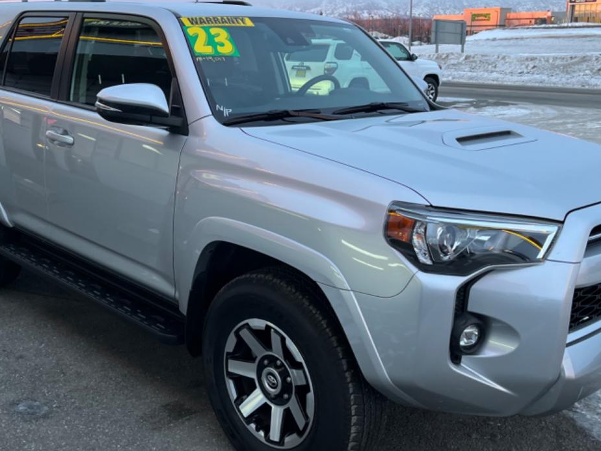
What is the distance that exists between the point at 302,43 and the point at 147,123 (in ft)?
3.52

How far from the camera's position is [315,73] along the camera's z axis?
12.8 feet

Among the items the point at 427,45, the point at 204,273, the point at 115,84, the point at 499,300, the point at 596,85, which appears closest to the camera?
the point at 499,300

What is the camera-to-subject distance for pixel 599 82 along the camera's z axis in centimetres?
3014

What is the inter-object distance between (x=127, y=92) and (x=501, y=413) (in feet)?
6.33

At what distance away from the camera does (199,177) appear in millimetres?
3148

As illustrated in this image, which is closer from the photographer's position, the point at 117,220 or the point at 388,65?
the point at 117,220

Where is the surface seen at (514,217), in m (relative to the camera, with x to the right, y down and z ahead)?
(0.70, -0.03, 2.51)

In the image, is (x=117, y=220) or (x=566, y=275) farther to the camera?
(x=117, y=220)

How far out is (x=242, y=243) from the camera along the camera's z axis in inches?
115

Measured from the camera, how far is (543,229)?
2.51 meters

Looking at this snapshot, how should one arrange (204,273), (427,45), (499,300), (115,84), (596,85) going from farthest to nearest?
1. (427,45)
2. (596,85)
3. (115,84)
4. (204,273)
5. (499,300)

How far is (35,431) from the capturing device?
340 centimetres

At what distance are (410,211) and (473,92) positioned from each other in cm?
2314

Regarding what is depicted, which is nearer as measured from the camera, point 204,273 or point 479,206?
point 479,206

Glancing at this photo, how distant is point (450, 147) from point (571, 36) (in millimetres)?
63315

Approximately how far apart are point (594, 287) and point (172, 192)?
1.72 metres

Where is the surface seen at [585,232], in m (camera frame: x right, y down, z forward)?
(0.94, 0.02, 2.55)

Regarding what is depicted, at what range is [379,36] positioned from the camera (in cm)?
5143

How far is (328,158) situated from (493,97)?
67.8ft

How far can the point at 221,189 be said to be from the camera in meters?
3.03

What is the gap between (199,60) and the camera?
137 inches

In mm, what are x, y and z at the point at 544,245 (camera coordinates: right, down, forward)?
(787, 64, 2497)
